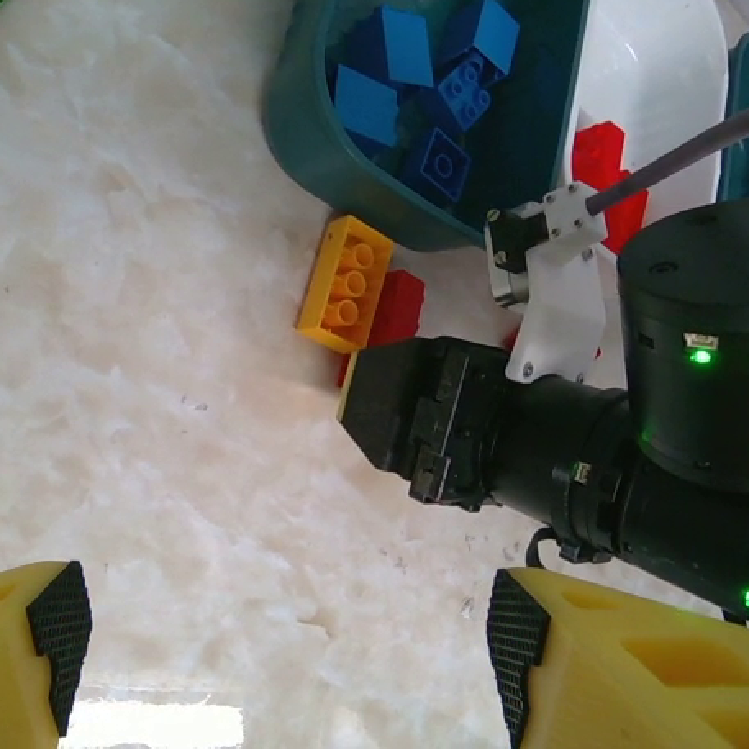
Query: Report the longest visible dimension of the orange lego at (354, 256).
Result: 6.6 centimeters
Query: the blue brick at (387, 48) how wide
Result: 4.5 centimeters
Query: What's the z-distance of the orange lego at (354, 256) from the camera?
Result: 32.9 centimeters
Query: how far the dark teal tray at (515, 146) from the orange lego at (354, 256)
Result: 13.2 centimeters
